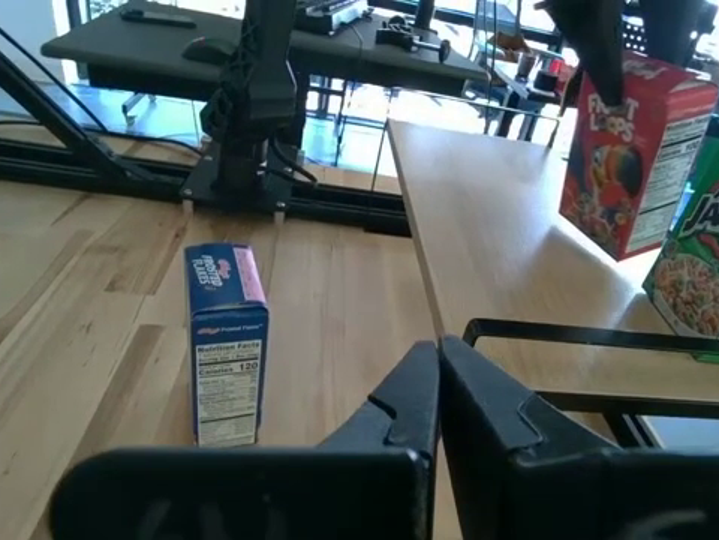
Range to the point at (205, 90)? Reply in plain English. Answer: In camera coordinates, the point at (205, 90) has a depth of 88.7 centimeters.
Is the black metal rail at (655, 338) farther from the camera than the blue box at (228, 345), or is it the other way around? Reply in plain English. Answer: Comparing the black metal rail at (655, 338) with the blue box at (228, 345), the object at greater depth is the blue box.
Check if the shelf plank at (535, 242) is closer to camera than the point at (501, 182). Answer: yes
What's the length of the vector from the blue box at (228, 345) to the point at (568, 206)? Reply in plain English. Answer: The straight-line distance between the blue box at (228, 345) and the point at (568, 206) is 27.0 centimeters.
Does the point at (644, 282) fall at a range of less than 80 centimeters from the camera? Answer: yes
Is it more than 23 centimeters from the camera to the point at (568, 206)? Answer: yes
